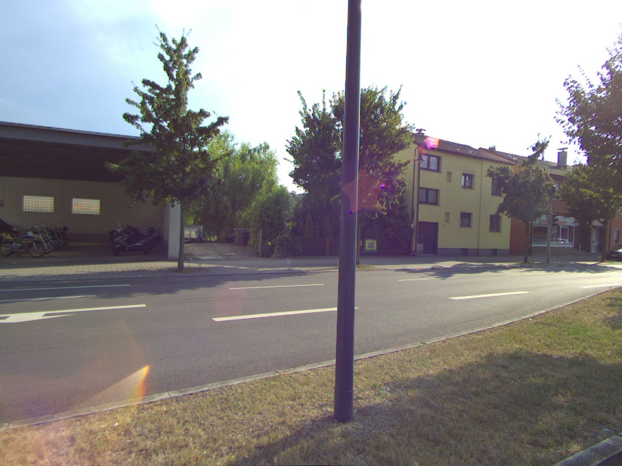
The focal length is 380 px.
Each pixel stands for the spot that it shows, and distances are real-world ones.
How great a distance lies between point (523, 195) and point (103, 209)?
3234 centimetres

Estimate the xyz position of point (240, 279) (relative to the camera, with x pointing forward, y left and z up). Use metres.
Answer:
(11.72, 2.17, -1.36)

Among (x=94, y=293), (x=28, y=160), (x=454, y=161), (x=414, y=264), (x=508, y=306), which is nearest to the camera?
(x=508, y=306)

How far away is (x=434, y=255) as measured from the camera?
80.0 ft

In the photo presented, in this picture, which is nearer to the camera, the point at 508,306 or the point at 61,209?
the point at 508,306

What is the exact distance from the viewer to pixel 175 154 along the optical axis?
13855 mm

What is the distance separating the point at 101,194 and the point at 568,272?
3376cm

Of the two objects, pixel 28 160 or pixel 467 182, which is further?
pixel 467 182

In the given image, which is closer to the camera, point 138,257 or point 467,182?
point 138,257

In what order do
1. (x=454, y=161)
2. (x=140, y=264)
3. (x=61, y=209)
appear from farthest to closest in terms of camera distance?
1. (x=61, y=209)
2. (x=454, y=161)
3. (x=140, y=264)

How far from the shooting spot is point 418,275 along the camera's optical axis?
13.8m

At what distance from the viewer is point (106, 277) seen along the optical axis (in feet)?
38.1

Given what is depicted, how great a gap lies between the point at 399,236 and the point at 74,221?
26.5 meters

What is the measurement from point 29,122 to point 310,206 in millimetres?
15990

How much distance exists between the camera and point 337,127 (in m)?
2.68

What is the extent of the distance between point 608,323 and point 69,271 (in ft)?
45.6

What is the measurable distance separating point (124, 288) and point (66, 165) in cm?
2053

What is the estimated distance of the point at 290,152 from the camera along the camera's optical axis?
719 inches

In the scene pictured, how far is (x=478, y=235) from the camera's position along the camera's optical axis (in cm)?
2892

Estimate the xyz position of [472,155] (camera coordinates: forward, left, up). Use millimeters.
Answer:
(28332, -12038, 5567)

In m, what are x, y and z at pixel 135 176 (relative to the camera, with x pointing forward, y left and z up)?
(13.63, 6.22, 1.93)

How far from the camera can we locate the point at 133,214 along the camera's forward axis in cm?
3398

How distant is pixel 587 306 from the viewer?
297 inches
